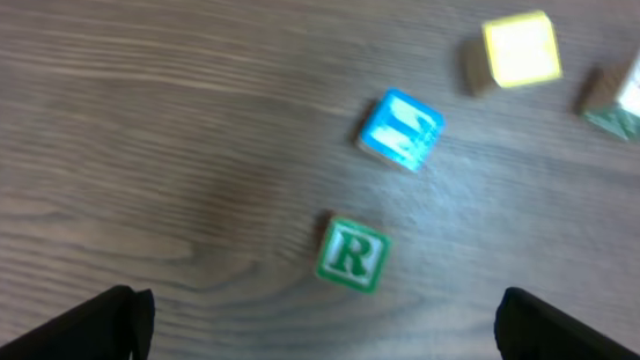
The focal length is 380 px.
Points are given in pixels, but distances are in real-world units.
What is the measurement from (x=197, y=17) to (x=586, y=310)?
27.5 cm

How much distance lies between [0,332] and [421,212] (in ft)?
0.853

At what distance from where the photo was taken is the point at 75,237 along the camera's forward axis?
0.219 meters

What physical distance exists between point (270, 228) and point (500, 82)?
0.141m

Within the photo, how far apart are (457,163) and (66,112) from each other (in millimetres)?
232

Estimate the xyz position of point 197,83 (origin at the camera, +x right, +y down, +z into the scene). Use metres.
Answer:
(-0.072, -0.056, 0.218)

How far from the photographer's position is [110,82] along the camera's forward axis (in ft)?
0.720

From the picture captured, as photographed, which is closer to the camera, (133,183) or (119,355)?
(119,355)

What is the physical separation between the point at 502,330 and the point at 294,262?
0.450ft

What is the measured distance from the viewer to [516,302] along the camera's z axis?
8.5 centimetres

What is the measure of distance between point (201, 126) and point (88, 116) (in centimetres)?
7.1

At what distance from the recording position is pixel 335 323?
0.213 m

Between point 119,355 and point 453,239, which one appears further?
point 453,239

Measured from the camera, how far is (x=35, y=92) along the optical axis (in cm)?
22.1

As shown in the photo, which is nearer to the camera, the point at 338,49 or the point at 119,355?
the point at 119,355

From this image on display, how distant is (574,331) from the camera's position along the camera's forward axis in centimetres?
7.1

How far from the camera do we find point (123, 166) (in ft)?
0.716

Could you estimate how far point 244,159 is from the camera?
0.709 feet

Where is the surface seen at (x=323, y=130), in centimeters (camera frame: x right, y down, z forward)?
(0.2, -2.8, 21.5)

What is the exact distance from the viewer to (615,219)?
209 millimetres

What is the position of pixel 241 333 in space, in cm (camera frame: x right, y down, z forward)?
(-4.5, 8.8, 21.4)
